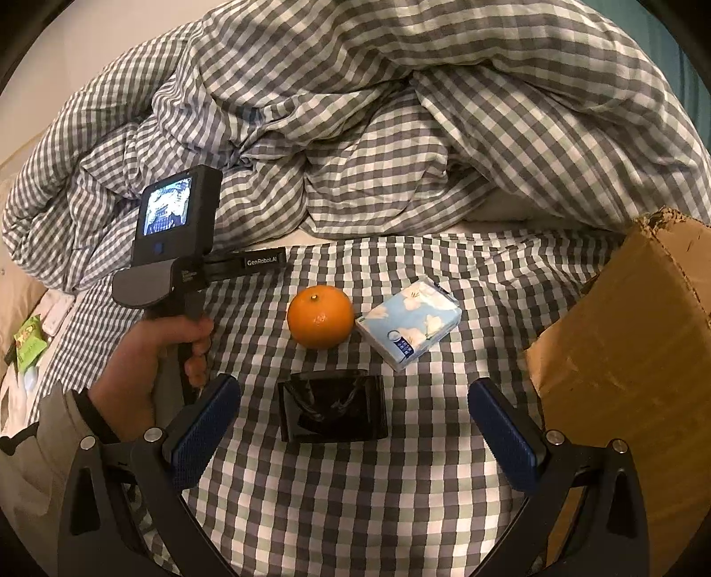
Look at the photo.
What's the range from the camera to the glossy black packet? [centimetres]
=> 16.7 cm
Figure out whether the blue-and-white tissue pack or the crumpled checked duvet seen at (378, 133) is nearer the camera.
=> the blue-and-white tissue pack
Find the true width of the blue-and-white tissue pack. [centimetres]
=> 5.4 cm
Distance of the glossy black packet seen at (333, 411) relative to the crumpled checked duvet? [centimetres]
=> 26.1 cm
